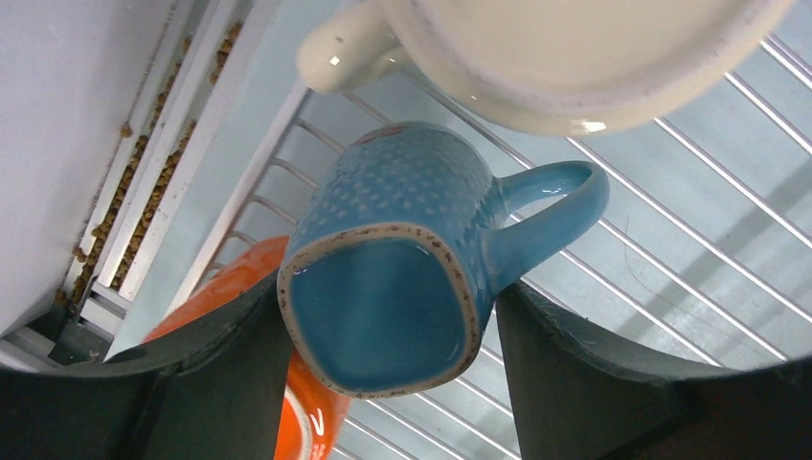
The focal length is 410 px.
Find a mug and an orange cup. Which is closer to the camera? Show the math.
Mug: at (562, 67), depth ≈ 9.9 cm
Orange cup: at (314, 407), depth ≈ 14.4 cm
Comparison: 9.9 < 14.4
Answer: mug
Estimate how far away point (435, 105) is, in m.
0.229
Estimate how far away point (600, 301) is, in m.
0.259
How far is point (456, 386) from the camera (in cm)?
29.3
